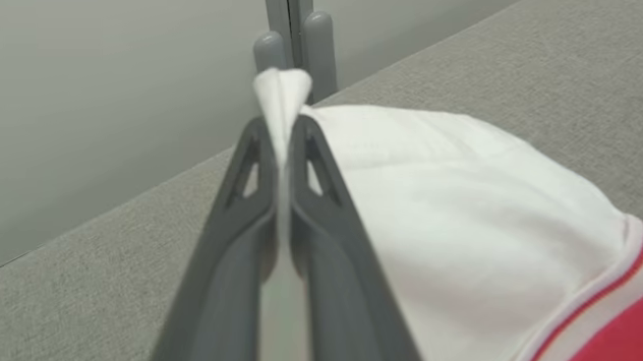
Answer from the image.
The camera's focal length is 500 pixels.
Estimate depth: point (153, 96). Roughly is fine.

That's 41 cm.

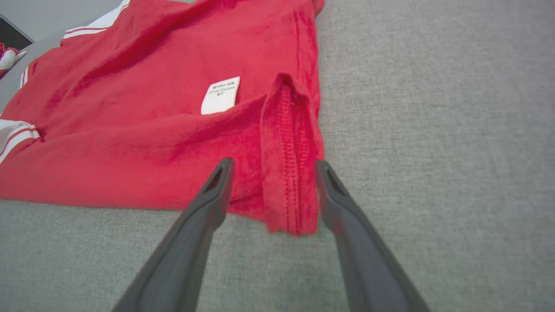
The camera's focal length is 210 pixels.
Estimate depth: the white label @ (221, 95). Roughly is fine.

That's 15 cm.

